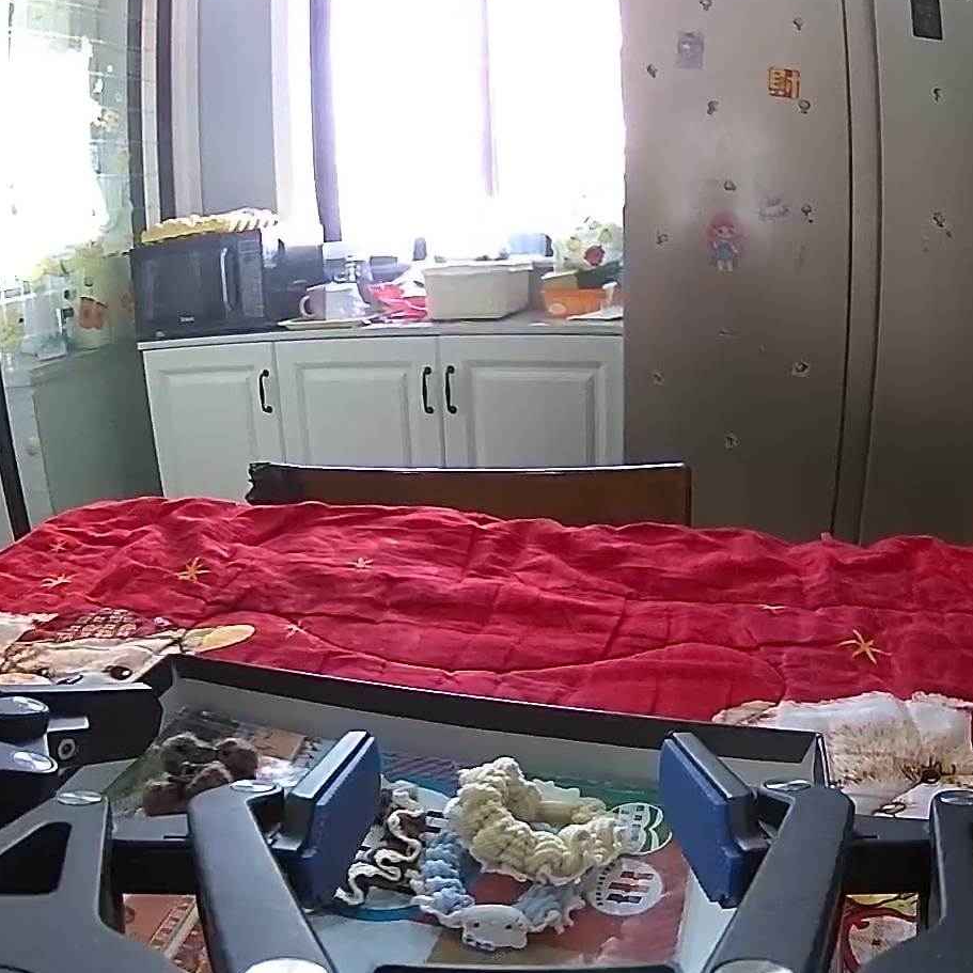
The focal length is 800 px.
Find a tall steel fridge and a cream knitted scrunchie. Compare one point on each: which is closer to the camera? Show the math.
Tall steel fridge: at (868, 77), depth ≈ 105.7 cm
Cream knitted scrunchie: at (495, 810), depth ≈ 26.7 cm
Comparison: 26.7 < 105.7
Closer: cream knitted scrunchie
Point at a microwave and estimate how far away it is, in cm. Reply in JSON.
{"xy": [198, 284], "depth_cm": 190.0}
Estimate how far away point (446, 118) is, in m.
2.025
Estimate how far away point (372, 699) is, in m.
0.356
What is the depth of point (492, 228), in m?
2.067
